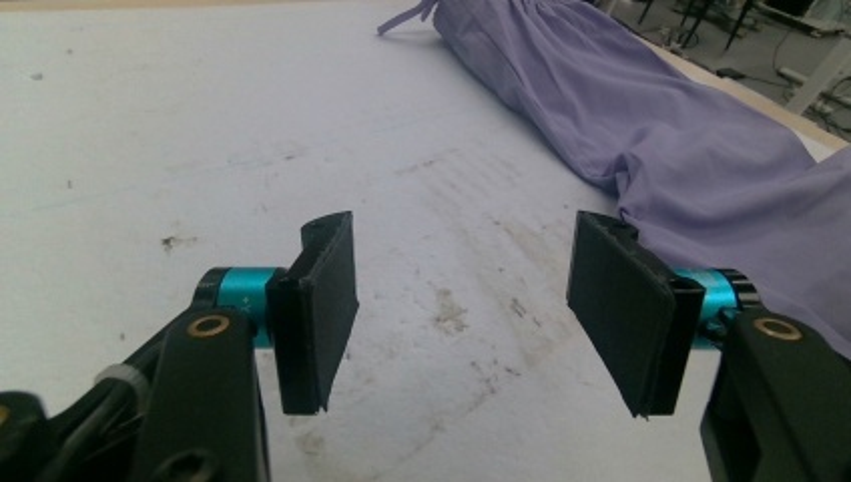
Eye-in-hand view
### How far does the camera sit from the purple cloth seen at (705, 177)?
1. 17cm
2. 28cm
2.

